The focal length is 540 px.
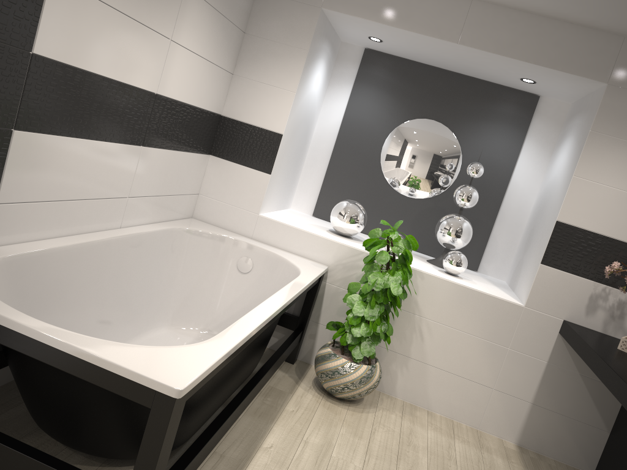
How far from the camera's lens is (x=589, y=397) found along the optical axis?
3.29m

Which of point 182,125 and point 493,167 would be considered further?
point 493,167

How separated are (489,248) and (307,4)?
223 centimetres

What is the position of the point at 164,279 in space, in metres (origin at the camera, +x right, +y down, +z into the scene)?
(-0.91, 0.38, 3.30)

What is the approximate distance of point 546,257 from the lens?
10.8ft

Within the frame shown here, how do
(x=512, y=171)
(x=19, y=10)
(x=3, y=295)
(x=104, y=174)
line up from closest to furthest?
(x=19, y=10) < (x=3, y=295) < (x=104, y=174) < (x=512, y=171)

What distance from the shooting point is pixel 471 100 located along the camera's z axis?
4102 millimetres

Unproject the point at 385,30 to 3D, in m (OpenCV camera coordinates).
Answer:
(0.47, -1.22, 3.53)

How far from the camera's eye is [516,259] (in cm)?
403

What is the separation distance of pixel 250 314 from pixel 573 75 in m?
2.41

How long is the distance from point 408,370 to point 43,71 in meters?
2.68

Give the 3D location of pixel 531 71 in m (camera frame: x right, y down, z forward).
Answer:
(1.37, -0.92, 3.41)

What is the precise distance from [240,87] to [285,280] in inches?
52.0

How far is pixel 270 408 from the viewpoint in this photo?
114 inches

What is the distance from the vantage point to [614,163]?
3.18m

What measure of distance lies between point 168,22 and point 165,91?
358mm

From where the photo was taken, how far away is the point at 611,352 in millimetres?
2784

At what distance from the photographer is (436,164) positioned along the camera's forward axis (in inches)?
163

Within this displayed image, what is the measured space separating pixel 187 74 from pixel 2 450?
2.08 metres

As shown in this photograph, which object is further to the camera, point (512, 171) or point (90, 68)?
point (512, 171)

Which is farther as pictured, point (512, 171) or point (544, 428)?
point (512, 171)

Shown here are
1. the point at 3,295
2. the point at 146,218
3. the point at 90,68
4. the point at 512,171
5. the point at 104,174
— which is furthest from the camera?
the point at 512,171

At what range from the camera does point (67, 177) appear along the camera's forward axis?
91.3 inches
